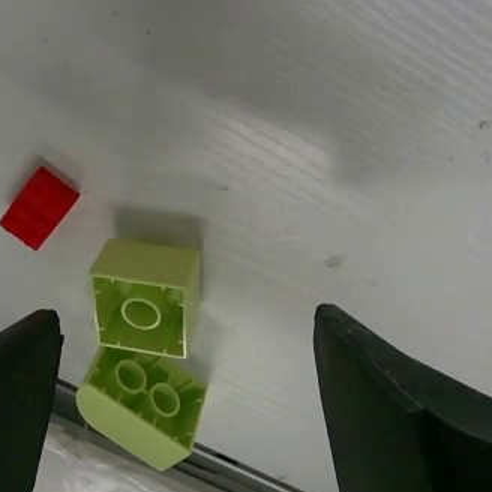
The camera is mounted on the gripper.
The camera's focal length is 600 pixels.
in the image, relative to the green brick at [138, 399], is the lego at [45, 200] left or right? Left
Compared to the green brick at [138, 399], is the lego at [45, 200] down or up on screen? Up
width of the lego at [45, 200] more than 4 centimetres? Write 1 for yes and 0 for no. 0
